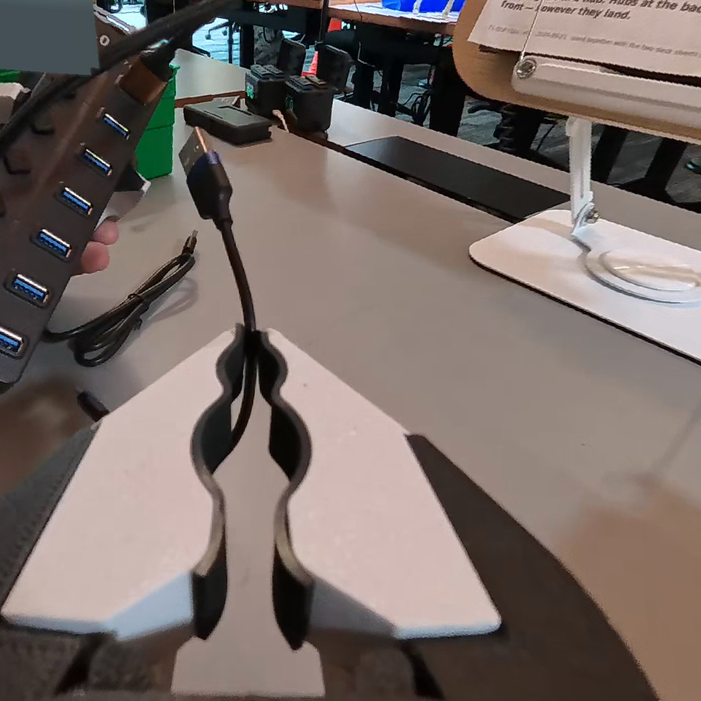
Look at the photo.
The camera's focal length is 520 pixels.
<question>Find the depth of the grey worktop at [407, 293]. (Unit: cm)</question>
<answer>~40.5 cm</answer>
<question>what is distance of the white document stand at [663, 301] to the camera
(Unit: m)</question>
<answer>~0.425 m</answer>
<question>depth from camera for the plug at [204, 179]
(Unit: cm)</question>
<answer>~13.4 cm</answer>
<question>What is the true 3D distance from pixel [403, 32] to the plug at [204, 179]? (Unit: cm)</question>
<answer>~228.1 cm</answer>
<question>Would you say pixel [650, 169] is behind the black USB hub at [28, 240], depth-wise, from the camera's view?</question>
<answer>Yep</answer>
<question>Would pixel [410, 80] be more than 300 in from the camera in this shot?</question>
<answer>Nope</answer>
